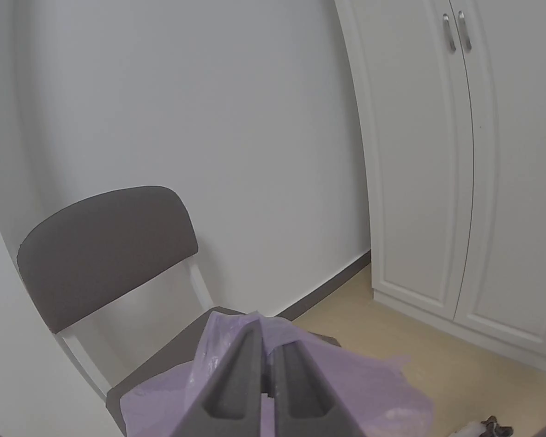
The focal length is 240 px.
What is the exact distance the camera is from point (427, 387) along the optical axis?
636 millimetres

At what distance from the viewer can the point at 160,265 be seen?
1.657 ft

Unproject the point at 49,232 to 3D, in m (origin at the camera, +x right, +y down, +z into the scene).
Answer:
(-0.393, 0.031, 0.322)

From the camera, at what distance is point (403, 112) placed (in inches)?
26.87

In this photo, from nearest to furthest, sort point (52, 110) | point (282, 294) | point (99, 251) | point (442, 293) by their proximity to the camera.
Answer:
point (99, 251)
point (52, 110)
point (442, 293)
point (282, 294)

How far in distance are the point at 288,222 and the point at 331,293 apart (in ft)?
1.71

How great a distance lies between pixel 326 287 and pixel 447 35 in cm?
115.0

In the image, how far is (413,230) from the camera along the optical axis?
81.5 centimetres

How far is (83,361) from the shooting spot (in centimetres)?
36.1

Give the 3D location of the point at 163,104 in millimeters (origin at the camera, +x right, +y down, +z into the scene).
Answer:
(-331, -343, 634)

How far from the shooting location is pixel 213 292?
2.769 ft

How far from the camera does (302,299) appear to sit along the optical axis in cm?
111.9

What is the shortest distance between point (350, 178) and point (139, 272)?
102.7 cm

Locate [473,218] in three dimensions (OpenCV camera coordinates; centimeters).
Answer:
(61.8, 0.9, 61.3)

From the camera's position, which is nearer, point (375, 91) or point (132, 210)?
point (132, 210)

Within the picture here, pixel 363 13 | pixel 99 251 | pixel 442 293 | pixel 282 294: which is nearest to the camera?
pixel 99 251

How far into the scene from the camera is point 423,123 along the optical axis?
645mm

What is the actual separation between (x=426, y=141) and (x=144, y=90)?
88.3 cm

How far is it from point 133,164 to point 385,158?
0.84 meters

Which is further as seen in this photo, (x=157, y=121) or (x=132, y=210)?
(x=157, y=121)

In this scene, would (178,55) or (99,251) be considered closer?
(99,251)

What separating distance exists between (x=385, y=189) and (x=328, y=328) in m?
0.65

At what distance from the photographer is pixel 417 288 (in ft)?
2.85
